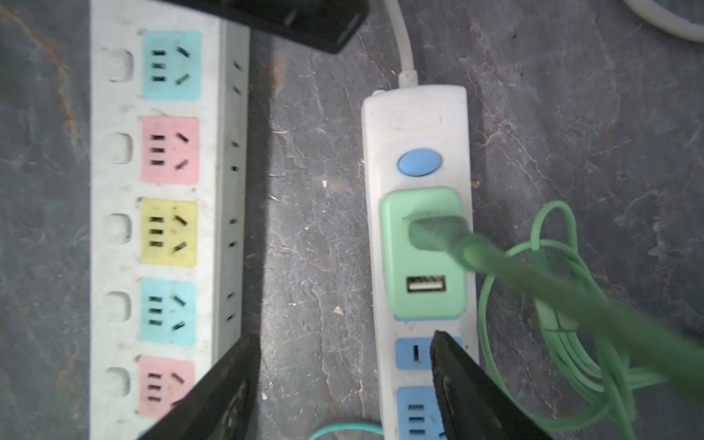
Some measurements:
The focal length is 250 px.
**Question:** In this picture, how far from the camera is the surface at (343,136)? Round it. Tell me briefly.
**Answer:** Looks like 15 cm.

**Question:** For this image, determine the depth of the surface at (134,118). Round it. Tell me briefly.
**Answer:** About 13 cm.

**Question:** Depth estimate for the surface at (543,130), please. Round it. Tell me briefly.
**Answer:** It's 14 cm away.

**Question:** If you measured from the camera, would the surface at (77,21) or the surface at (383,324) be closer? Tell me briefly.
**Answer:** The closer one is the surface at (383,324).

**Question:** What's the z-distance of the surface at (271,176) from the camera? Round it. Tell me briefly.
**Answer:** Close to 16 cm.

